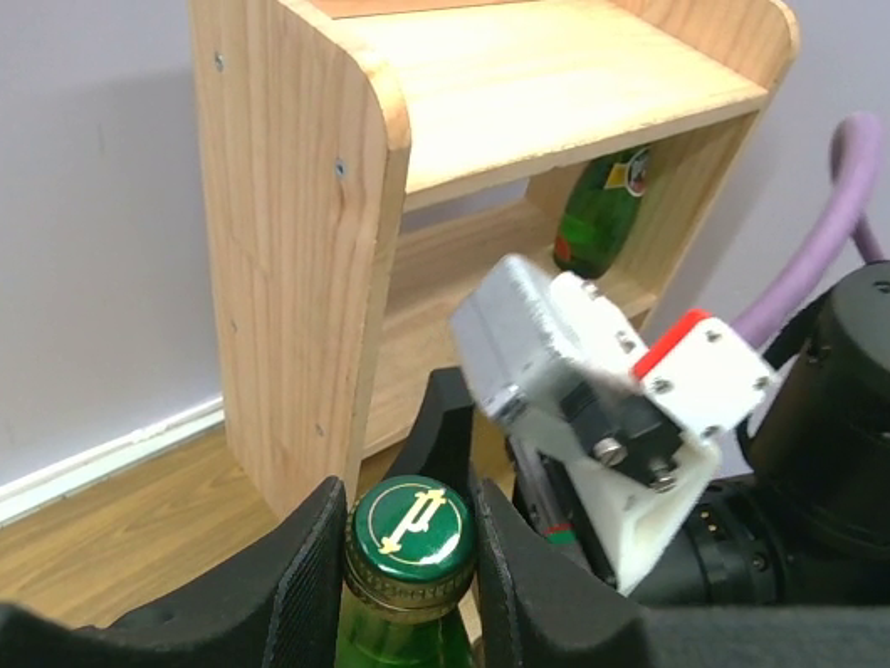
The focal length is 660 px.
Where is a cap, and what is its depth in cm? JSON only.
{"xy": [408, 544], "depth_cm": 12.6}
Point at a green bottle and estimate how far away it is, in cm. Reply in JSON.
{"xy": [610, 188], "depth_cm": 59.5}
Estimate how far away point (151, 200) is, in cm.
54.0
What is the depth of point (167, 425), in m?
0.722
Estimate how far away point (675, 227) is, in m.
0.626
